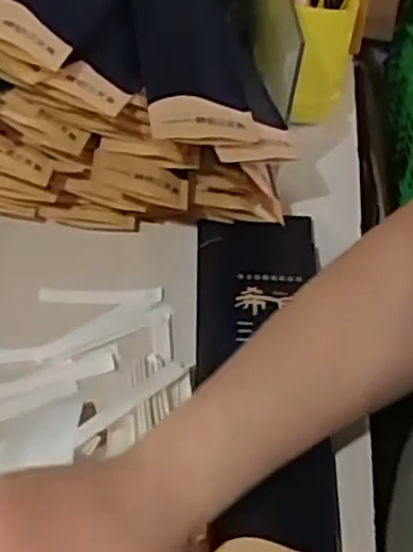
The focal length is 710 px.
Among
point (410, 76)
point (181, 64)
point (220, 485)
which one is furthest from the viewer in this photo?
point (410, 76)

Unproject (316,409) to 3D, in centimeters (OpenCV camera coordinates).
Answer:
(5.8, 7.0, 36.9)

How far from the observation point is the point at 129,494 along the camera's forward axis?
0.329 metres

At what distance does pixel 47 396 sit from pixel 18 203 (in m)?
0.160

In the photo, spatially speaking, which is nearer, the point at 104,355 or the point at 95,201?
the point at 104,355

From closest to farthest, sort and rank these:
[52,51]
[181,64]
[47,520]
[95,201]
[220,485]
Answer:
[47,520]
[220,485]
[52,51]
[95,201]
[181,64]

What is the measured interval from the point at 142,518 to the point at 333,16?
0.431 m

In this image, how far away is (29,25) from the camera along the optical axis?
18.57 inches

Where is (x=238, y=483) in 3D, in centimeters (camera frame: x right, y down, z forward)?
(1.6, 10.2, 35.0)

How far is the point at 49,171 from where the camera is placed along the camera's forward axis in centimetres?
53.5

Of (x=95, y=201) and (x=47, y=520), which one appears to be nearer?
(x=47, y=520)

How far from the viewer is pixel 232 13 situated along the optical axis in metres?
0.630

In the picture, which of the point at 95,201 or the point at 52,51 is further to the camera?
the point at 95,201

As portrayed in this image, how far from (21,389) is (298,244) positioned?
241mm

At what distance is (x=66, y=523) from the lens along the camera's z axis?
12.41 inches

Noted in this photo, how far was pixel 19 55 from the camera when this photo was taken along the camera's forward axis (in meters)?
0.471

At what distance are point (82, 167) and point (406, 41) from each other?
64.2cm

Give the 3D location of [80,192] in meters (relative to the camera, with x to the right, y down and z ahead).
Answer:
(-0.096, -0.064, 0.557)

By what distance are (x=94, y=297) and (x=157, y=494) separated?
23.0 centimetres

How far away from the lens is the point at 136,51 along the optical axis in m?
0.627

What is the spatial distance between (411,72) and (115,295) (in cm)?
64.1

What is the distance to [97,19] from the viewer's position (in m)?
0.587

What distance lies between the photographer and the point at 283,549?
15.80 inches
